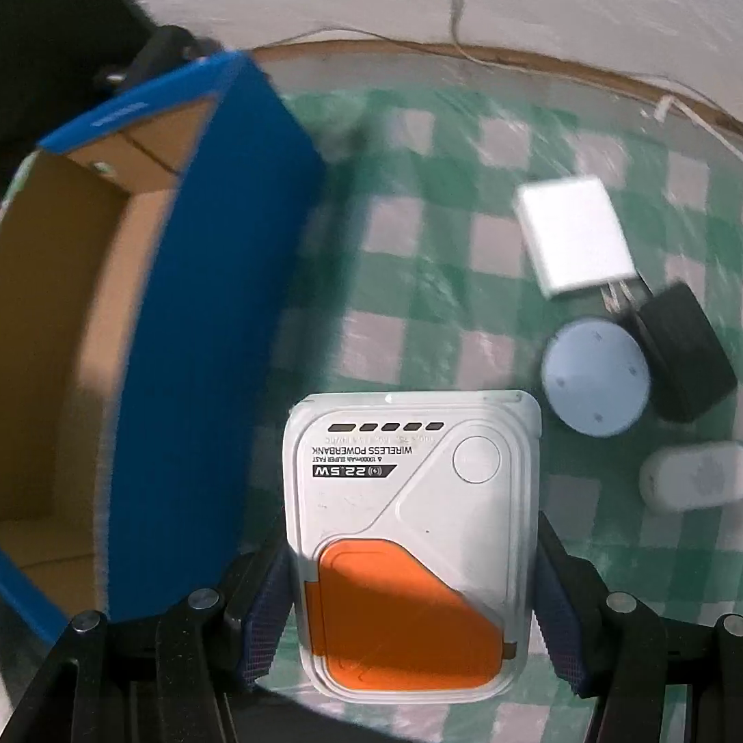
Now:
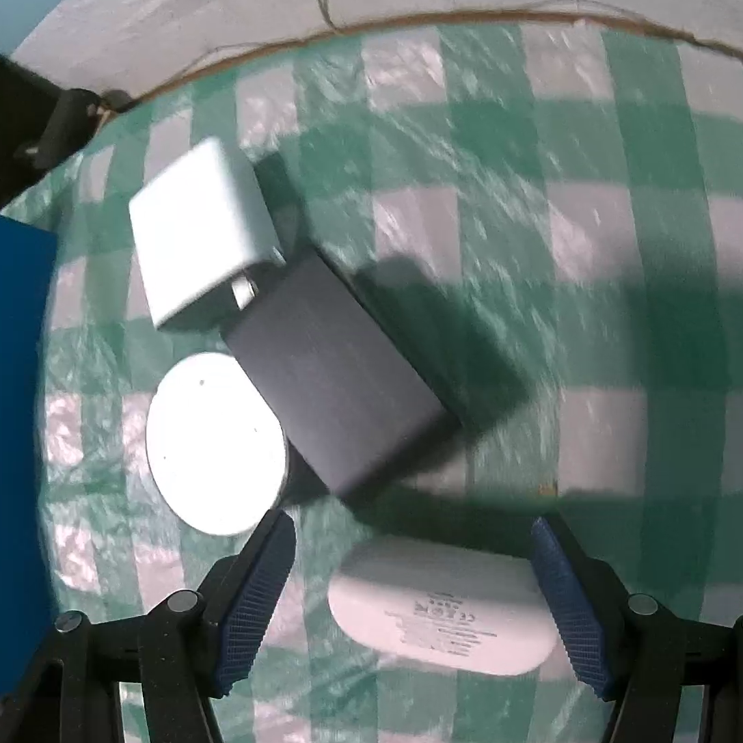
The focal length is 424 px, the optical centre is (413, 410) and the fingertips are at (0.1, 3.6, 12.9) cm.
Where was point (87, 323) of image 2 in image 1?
[422, 258]
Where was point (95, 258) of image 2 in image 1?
[430, 204]
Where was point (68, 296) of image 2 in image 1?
[391, 226]
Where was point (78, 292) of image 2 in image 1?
[411, 228]
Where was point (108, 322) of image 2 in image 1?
[448, 265]
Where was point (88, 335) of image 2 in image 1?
[425, 268]
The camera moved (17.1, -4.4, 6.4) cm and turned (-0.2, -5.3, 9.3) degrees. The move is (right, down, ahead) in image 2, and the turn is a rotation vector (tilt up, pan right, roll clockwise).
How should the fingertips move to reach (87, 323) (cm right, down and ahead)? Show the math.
Match in image 1: (422, 258)
Lens distortion: too large to triangulate
Estimated depth ≈ 16.1 cm
Right of the camera ≈ -16.3 cm
Down from the camera ≈ -4.3 cm
From the fingertips = (right, down, depth) - fingertips = (-16.3, -4.3, 16.1) - (0.1, 3.6, 12.9) = (-16.4, -7.9, 3.2) cm
Between the fingers? no
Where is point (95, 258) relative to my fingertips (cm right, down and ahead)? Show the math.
Match in image 1: (430, 204)
Lens distortion: too large to triangulate
Estimated depth ≈ 16.0 cm
Right of the camera ≈ -16.3 cm
Down from the camera ≈ -7.8 cm
From the fingertips = (right, down, depth) - fingertips = (-16.3, -7.8, 16.0) - (0.1, 3.6, 12.9) = (-16.4, -11.4, 3.1) cm
Between the fingers? no
